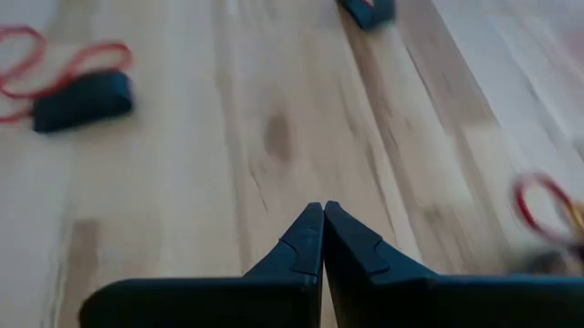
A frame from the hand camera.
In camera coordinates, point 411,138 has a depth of 191 millimetres.
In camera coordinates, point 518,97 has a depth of 215 millimetres.
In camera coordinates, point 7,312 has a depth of 131 millimetres.
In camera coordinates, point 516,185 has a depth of 182 millimetres.
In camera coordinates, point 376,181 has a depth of 175 millimetres.
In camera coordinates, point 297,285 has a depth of 35 millimetres.
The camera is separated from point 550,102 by 215 millimetres.
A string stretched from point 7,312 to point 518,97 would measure 323 millimetres.
